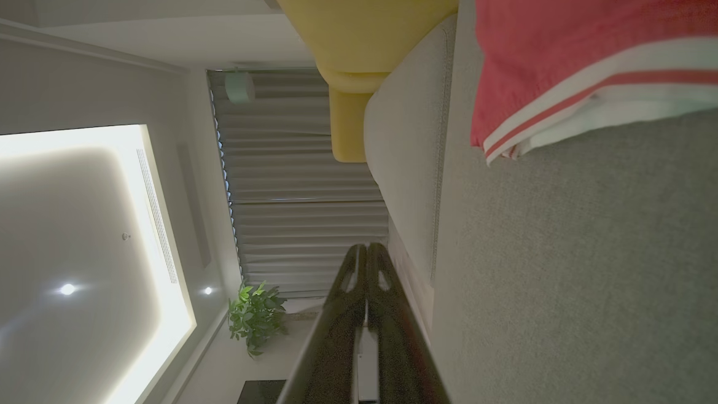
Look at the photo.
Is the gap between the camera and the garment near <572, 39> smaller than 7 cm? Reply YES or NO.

NO

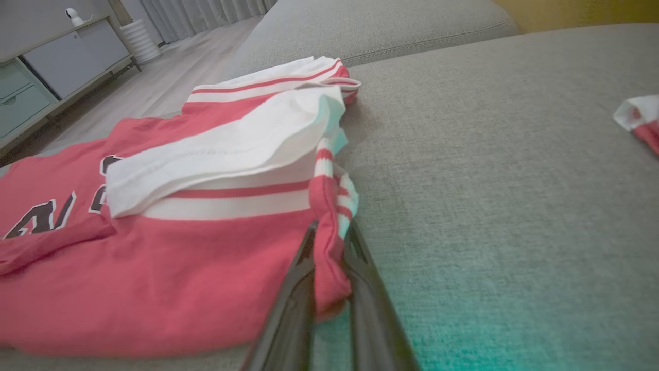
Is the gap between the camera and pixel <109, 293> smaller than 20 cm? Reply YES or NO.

YES

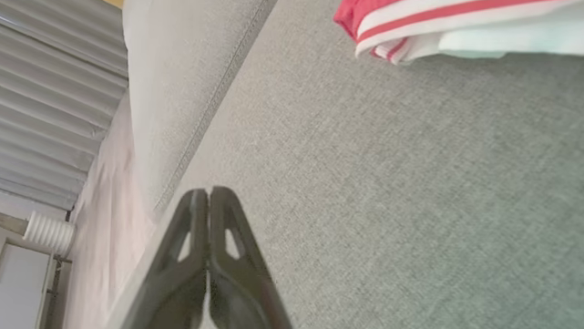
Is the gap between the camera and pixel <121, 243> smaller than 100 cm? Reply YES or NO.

NO

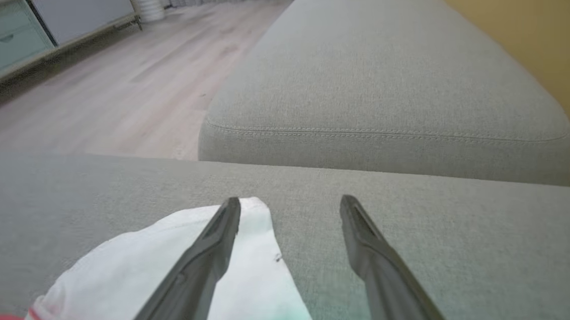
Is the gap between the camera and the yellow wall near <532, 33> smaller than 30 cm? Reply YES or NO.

NO

